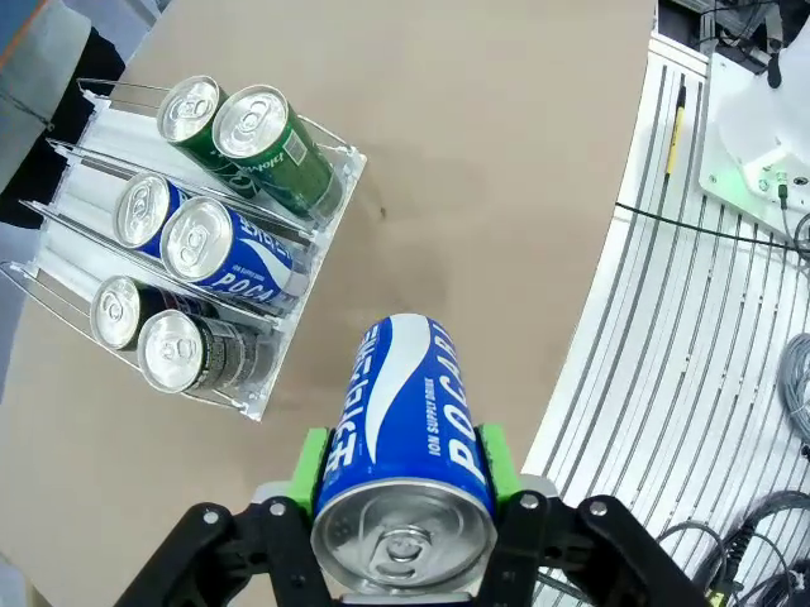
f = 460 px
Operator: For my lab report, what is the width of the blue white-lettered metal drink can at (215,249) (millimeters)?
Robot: 49 mm
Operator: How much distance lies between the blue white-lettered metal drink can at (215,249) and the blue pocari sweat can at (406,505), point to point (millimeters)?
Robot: 200 mm
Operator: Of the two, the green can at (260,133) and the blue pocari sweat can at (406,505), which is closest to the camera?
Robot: the blue pocari sweat can
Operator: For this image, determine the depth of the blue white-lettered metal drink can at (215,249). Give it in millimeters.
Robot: 248 mm
